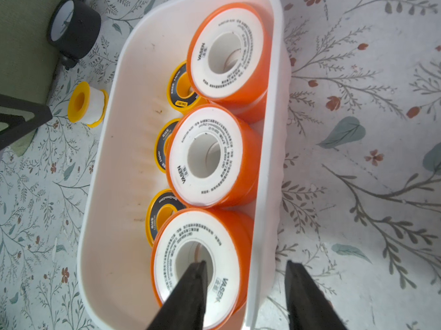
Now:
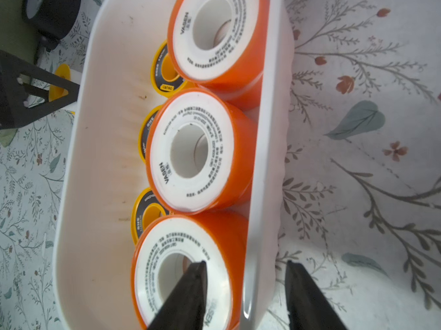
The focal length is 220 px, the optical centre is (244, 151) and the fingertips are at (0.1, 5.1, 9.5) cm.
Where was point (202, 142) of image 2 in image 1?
[214, 149]
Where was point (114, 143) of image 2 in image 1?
[134, 151]
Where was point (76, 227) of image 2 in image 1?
[99, 224]
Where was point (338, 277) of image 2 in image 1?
[329, 265]
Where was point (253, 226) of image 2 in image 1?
[258, 219]
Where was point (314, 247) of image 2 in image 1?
[309, 240]
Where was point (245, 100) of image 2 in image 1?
[250, 115]
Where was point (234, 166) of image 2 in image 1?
[242, 168]
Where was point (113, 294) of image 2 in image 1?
[130, 286]
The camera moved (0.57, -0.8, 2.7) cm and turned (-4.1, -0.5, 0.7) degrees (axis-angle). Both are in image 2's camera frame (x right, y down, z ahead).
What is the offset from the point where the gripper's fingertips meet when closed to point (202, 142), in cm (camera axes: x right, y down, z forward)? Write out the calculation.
Match in image 1: (214, 149)
Lens distortion: small
With the camera's turn undone = (214, 149) rotated by (4.1, 0.5, -0.7) degrees = (216, 134)
Disparity in x = 216 − 202 = 14 px
Pixels from centre = 216 − 244 = -28 px
Depth = (focal length × move right − pixels from centre × move ahead) / disparity = (220 × 0.57 − (-28) × 2.7) / 14 = (125.4 − (-75.6)) / 14 = 201 / 14 = 14.4 cm
Right of the camera = (x − centre x) × depth / focal length = (202 − 244) × 14.4 / 220 = -2.7 cm
Down from the camera = (y − centre y) × depth / focal length = (142 − 151) × 14.4 / 220 = -0.6 cm
Offset = (right, down, depth) − fingertips = (-2.7, -0.6, 14.4) − (0.1, 5.1, 9.5) = (-2.8, -5.7, 4.9) cm
Between the fingers? no
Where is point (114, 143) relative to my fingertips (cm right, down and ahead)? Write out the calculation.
Match in image 1: (134, 151)
Lens distortion: small
With the camera's turn undone = (134, 151) rotated by (4.1, 0.5, -0.7) degrees = (136, 137)
Disparity in x = 136 − 114 = 22 px
Pixels from centre = 136 − 244 = -108 px
Depth = (focal length × move right − pixels from centre × move ahead) / disparity = (220 × 0.57 − (-108) × 2.7) / 22 = (125.4 − (-291.6)) / 22 = 417 / 22 = 19.0 cm
Right of the camera = (x − centre x) × depth / focal length = (114 − 244) × 19.0 / 220 = -11.2 cm
Down from the camera = (y − centre y) × depth / focal length = (143 − 151) × 19.0 / 220 = -0.7 cm
Offset = (right, down, depth) − fingertips = (-11.2, -0.7, 19.0) − (0.1, 5.1, 9.5) = (-11.3, -5.8, 9.5) cm
Between the fingers? no
